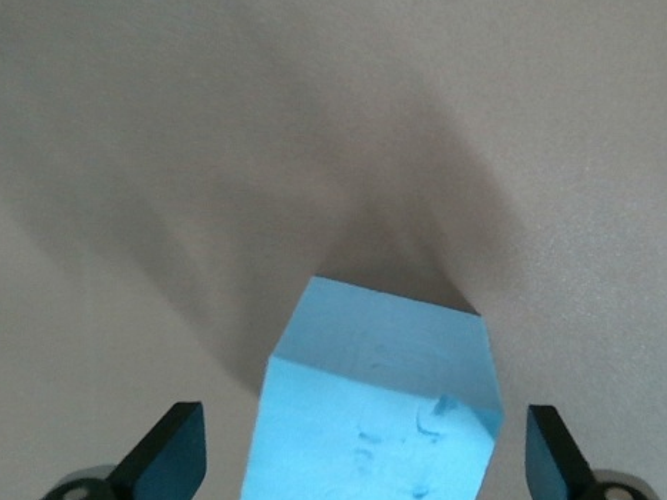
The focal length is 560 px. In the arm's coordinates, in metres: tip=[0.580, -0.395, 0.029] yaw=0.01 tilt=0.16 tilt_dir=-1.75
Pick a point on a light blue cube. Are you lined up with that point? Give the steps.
Light blue cube: at (369, 436)
Spot straight below the gripper: (365, 436)
Offset right in the image ~ 0.004 m
Offset up in the image ~ 0.015 m
Image right, in the arm's axes = (cos(yaw), sin(yaw)) = (cos(0.01), sin(0.01)) = (1.000, 0.010)
Image up, in the arm's axes = (-sin(yaw), cos(yaw)) = (-0.010, 1.000)
Move = offset right * image right + offset up * image up = 0.004 * (1.000, 0.010) + 0.015 * (-0.010, 1.000) = (0.004, 0.015) m
New position = tip + move = (0.580, -0.395) + (0.004, 0.015) = (0.584, -0.380) m
Length of the move = sqrt(0.004**2 + 0.015**2) = 0.016 m
Lined up (within 0.02 m)? 0.016 < 0.02, so yes
